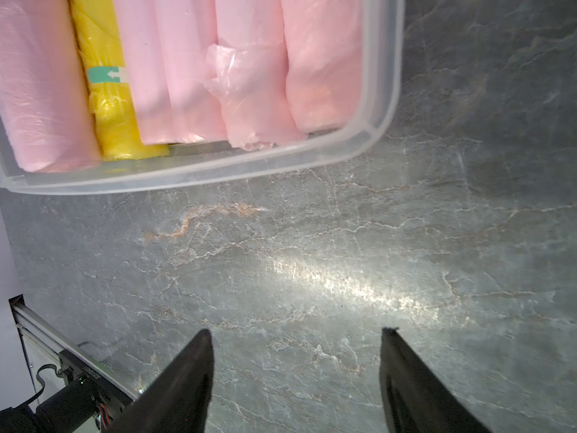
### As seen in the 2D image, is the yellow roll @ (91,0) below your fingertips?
No

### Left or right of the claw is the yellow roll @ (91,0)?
Left

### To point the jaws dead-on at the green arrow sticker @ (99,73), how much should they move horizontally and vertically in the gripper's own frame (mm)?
Left by 138 millimetres and up by 85 millimetres

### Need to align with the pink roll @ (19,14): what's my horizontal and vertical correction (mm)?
Left by 165 millimetres and up by 115 millimetres

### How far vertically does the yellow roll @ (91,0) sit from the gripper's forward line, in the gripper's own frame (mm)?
Up by 127 millimetres

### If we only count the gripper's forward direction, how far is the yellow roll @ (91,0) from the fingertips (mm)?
144 millimetres

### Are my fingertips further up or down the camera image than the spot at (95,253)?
Down

